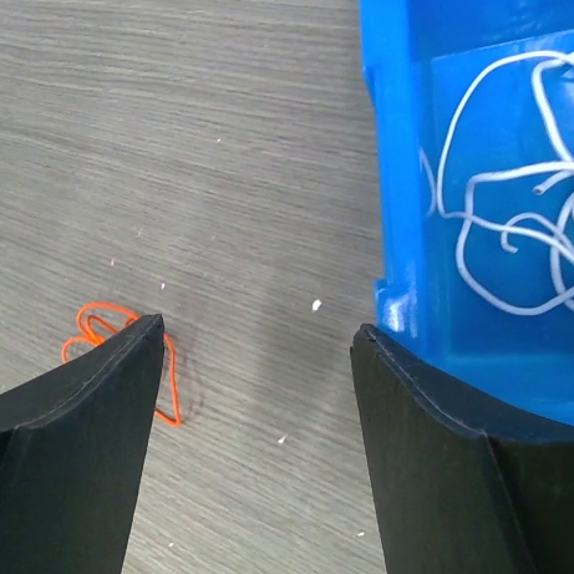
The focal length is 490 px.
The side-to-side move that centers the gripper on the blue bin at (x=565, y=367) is 10.8 centimeters to the right.
